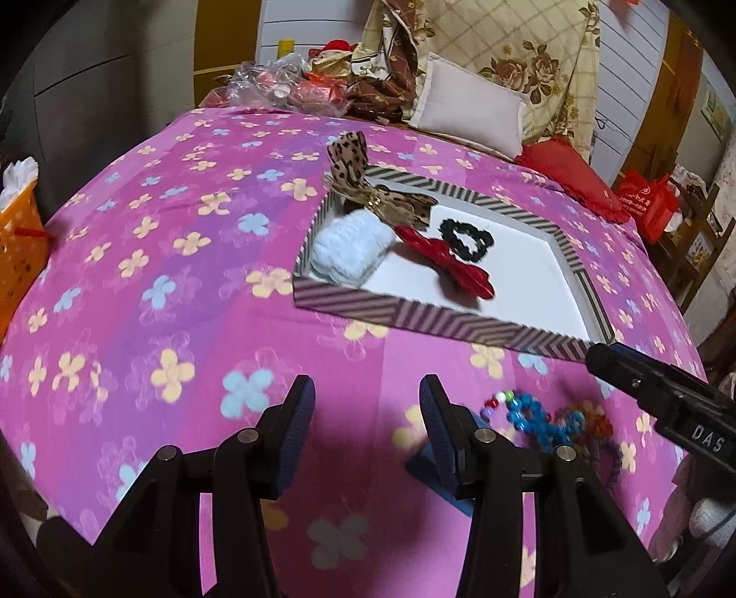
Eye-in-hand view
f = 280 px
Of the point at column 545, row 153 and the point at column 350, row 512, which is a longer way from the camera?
point at column 545, row 153
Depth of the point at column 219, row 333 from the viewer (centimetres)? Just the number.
19.6
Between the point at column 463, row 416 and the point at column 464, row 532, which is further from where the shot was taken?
point at column 464, row 532
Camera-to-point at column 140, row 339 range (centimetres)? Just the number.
17.6
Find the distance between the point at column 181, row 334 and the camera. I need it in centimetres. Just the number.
18.7
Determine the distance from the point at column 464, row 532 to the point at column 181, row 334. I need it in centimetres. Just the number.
25.0
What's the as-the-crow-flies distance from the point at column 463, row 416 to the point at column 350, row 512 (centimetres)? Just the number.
10.8
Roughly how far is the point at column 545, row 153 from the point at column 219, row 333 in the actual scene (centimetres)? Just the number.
100.8
